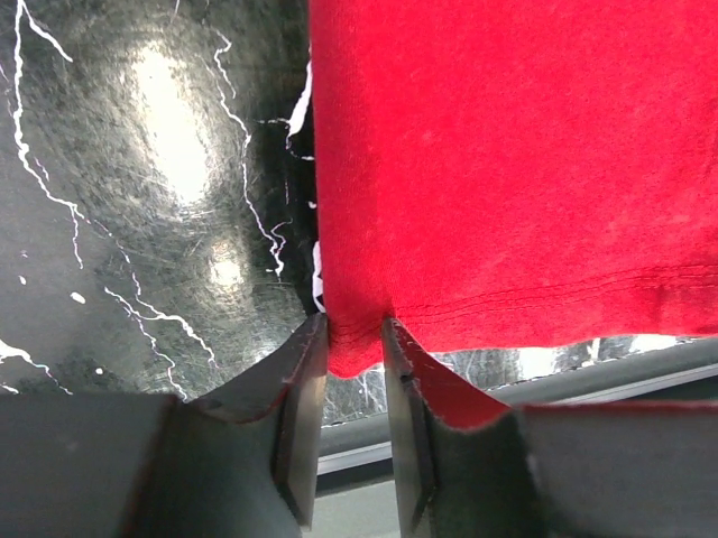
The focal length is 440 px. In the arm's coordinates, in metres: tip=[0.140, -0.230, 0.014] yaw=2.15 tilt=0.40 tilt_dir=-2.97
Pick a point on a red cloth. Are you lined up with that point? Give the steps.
Red cloth: at (517, 170)
Spot straight below the gripper: (355, 329)
Offset right in the image ≈ 0.049 m
Offset up in the image ≈ 0.053 m
Image right, in the arm's axes = (cos(yaw), sin(yaw)) = (cos(2.15), sin(2.15)) = (-0.547, 0.837)
Image up, in the arm's axes = (-sin(yaw), cos(yaw)) = (-0.837, -0.547)
Move = offset right × image right + offset up × image up = 0.049 × (-0.547, 0.837) + 0.053 × (-0.837, -0.547) = (-0.071, 0.012) m
New position = tip + move = (0.140, -0.230) + (-0.071, 0.012) = (0.069, -0.218) m
Length of the move = √((-0.071)² + 0.012²) = 0.072 m
Lined up (within 0.02 m)? 0.072 ≥ 0.02, so no
